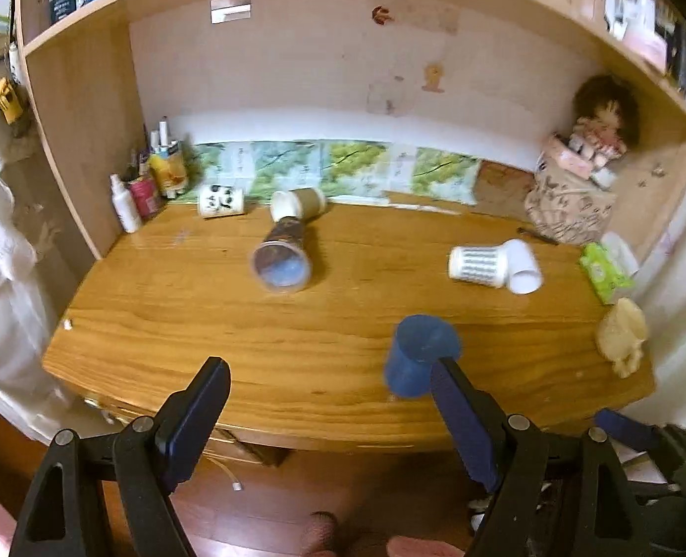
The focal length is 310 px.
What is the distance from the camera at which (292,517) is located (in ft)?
2.450

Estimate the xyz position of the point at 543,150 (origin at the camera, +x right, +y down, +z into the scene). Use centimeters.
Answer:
(47.3, -29.7, 55.4)

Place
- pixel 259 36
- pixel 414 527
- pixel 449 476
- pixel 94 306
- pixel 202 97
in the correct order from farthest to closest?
pixel 449 476, pixel 414 527, pixel 202 97, pixel 259 36, pixel 94 306

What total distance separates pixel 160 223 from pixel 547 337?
0.763 metres

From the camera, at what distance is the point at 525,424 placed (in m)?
0.072

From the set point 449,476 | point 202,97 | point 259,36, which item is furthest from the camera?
point 449,476

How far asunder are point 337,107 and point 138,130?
45.4 centimetres

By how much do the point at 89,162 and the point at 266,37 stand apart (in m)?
0.412

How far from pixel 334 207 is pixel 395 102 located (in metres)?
0.256

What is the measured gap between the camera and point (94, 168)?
407 millimetres

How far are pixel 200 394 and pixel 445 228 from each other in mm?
574

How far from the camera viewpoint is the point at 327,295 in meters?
0.451

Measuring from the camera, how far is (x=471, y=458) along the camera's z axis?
0.246ft

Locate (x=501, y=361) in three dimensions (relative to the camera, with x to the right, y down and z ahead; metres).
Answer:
(0.229, 0.119, 0.387)

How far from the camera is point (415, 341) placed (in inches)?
11.48

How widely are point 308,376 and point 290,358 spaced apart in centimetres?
3.6

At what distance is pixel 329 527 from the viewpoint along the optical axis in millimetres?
700

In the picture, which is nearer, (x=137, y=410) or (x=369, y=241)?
(x=137, y=410)

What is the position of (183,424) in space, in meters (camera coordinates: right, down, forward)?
(-0.045, 0.042, 0.072)

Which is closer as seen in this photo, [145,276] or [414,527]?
[145,276]

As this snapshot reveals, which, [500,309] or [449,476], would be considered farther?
[449,476]

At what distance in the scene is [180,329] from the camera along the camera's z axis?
15.35 inches

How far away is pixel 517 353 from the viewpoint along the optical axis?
0.395 metres
